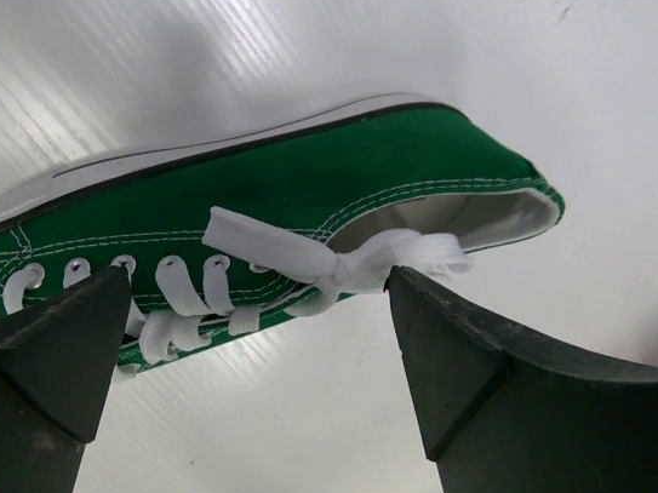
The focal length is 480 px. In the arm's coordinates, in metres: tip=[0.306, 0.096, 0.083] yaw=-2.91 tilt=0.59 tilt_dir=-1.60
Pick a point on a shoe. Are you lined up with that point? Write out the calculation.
Shoe: pixel (286, 187)
Going straight down, the gripper lands at: (258, 274)
Offset right in the image ≈ 0.014 m
Offset up in the image ≈ 0.021 m
Image right, in the arm's axes = (cos(yaw), sin(yaw)) = (cos(-2.91), sin(-2.91)) = (-0.973, -0.230)
Image up, in the arm's axes = (-sin(yaw), cos(yaw)) = (0.230, -0.973)
Move = offset right * image right + offset up * image up = 0.014 * (-0.973, -0.230) + 0.021 * (0.230, -0.973) = (-0.009, -0.024) m
Goal = tip + move = (0.306, 0.096) + (-0.009, -0.024) = (0.297, 0.072) m
Distance to move = sqrt((-0.009)^2 + (-0.024)^2) = 0.026 m
Lined up (within 0.02 m)? 0.026 >= 0.02, so no
